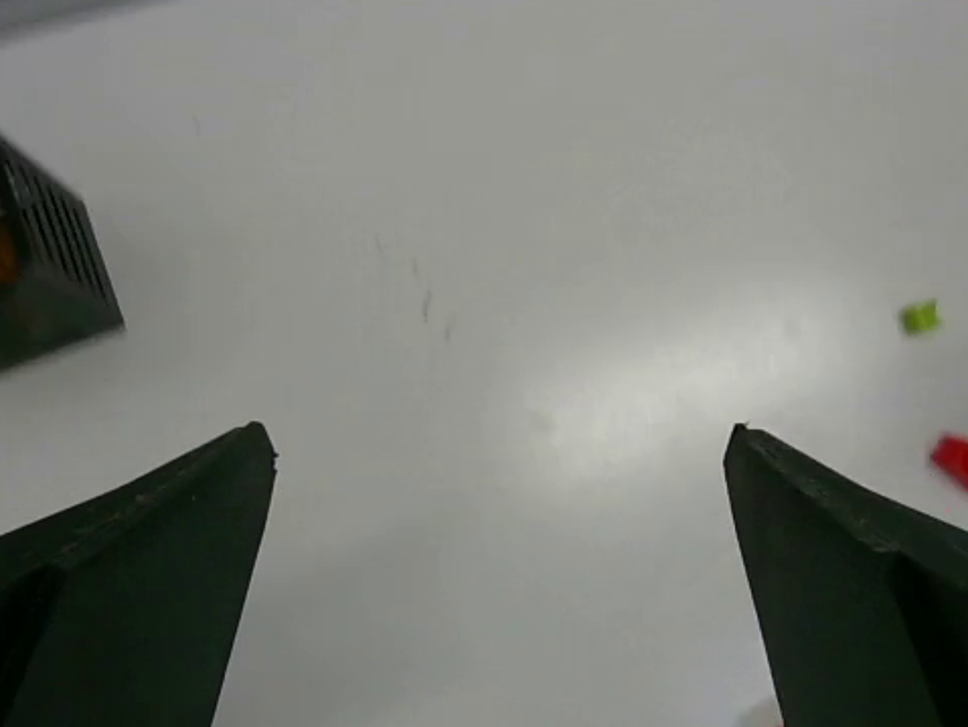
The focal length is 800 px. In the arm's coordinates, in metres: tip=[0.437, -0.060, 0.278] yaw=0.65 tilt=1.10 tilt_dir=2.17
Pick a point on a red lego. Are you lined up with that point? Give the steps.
Red lego: at (958, 456)
Where the gripper would land if lowered straight down: (467, 500)
Gap right in the picture ≈ 0.267 m
Gap up in the picture ≈ 0.022 m
Picture right, in the arm's axes = (cos(yaw), sin(yaw)) = (cos(0.65), sin(0.65)) = (0.796, 0.605)
Picture up, in the arm's axes = (-sin(yaw), cos(yaw)) = (-0.605, 0.796)
Move = gap right × picture right + gap up × picture up = 0.267 × (0.796, 0.605) + 0.022 × (-0.605, 0.796) = (0.199, 0.179) m
Goal = tip + move = (0.437, -0.060) + (0.199, 0.179) = (0.636, 0.119) m
Distance to move = √(0.199² + 0.179²) = 0.268 m
Lined up (within 0.02 m)? 0.268 ≥ 0.02, so no
